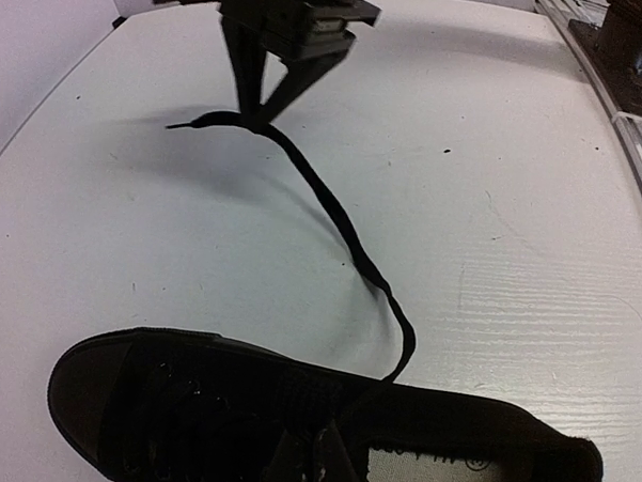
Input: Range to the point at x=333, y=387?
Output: 14.3 cm.
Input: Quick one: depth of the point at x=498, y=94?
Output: 29.0 cm.
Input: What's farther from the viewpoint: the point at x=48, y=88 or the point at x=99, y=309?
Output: The point at x=48, y=88.
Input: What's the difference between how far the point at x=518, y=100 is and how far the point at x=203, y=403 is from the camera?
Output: 14.9 cm.
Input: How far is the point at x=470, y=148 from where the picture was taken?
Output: 25.7 cm.
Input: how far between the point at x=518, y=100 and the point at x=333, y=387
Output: 29.5 cm.
